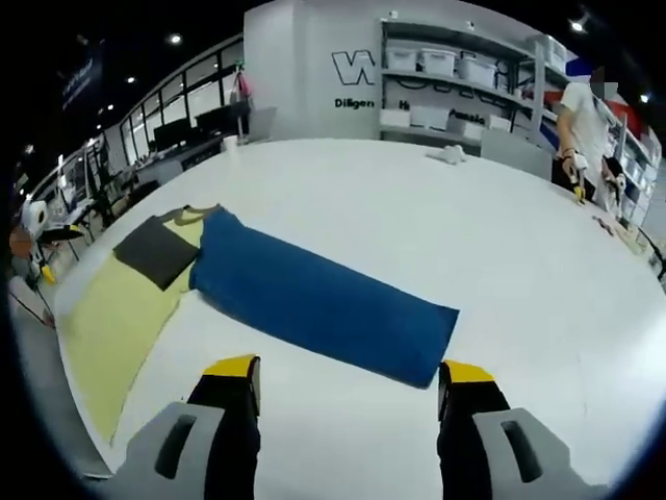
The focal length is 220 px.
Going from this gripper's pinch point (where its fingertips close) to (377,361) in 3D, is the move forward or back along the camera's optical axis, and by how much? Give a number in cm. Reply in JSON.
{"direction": "forward", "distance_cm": 4.1}

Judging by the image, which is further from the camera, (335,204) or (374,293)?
(335,204)

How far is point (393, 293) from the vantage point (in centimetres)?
22.4

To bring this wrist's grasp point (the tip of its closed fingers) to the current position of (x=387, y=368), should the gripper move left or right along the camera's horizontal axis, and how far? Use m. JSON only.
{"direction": "right", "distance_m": 0.023}

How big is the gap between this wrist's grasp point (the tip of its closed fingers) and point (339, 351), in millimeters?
57

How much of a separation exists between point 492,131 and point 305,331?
113.8 centimetres

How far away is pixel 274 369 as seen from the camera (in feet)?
0.538

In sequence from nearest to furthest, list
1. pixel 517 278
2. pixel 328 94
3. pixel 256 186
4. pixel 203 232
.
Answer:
pixel 517 278 < pixel 203 232 < pixel 256 186 < pixel 328 94

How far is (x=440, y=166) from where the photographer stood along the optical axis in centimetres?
59.2

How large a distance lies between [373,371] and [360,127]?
103.93 inches

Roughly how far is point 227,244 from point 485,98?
9.194ft

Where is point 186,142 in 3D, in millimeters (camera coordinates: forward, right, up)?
(2038, -2108, 1566)

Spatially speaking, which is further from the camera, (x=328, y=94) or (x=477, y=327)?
(x=328, y=94)

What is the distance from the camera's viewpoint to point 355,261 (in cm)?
26.6

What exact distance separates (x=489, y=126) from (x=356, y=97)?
1.472 m

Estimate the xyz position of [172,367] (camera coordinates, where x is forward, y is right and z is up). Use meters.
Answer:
(0.150, -0.174, -0.108)

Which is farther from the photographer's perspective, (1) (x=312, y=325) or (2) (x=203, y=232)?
(2) (x=203, y=232)

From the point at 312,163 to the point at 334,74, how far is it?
2225mm

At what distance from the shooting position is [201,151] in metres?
1.784

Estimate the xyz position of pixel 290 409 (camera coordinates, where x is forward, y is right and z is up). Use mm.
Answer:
(138, -42, -115)

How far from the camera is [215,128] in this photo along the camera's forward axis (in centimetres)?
222.7

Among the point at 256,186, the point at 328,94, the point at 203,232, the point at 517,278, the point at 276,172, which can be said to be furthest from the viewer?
the point at 328,94

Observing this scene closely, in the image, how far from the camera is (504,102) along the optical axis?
59.17 inches

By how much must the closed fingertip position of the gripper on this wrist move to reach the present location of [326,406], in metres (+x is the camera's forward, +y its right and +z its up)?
(0.013, -0.026, -0.056)

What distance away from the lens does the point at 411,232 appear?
12.28 inches

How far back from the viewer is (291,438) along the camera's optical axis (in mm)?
120

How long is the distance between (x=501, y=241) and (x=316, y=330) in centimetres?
31.4
